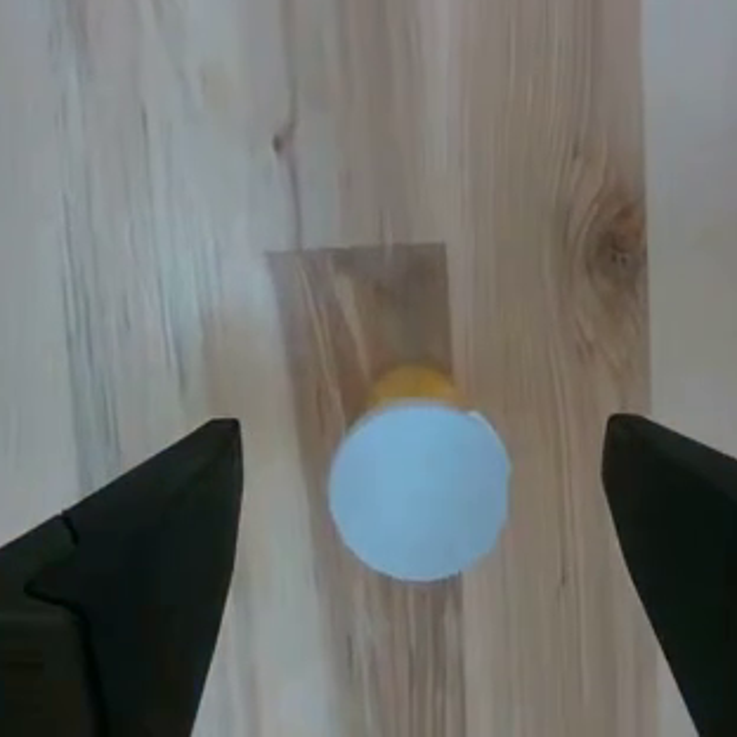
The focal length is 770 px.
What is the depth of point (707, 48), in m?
0.164
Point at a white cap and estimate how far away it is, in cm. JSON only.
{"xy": [421, 466], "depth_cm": 11.0}
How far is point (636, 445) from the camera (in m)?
0.096
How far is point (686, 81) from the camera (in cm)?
16.5
